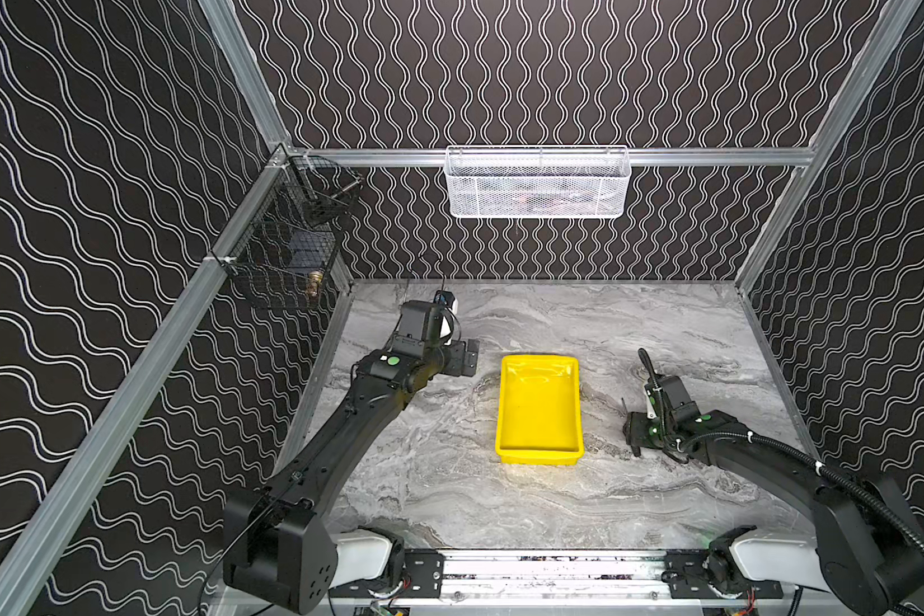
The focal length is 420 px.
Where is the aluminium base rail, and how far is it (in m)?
(614, 575), 0.773 m
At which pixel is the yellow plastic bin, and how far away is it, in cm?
(539, 421), 95.7 cm
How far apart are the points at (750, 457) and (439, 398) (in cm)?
66.3
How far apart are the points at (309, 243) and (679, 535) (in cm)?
97.9
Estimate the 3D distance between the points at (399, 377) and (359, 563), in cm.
26.7
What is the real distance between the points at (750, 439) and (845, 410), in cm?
45.9
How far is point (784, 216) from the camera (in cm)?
105.4
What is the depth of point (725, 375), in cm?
103.6
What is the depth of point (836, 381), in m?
0.88
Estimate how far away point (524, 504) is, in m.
0.84
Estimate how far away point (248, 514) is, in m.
0.41
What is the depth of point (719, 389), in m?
1.01
